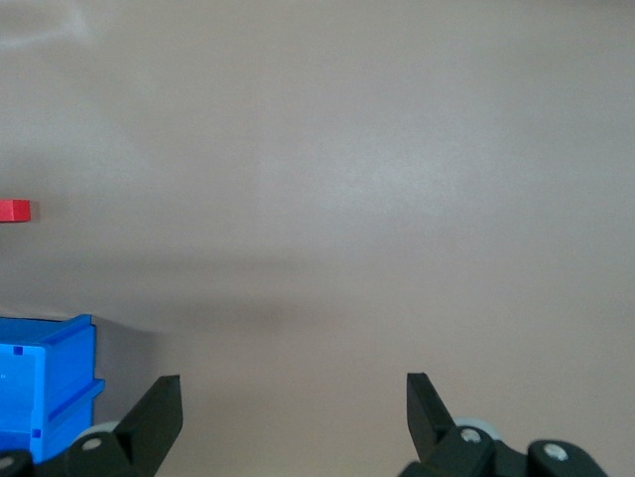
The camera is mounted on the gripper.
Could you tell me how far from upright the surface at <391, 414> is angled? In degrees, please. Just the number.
90
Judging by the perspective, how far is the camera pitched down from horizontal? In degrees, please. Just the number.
85
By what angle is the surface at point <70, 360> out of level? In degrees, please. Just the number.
84
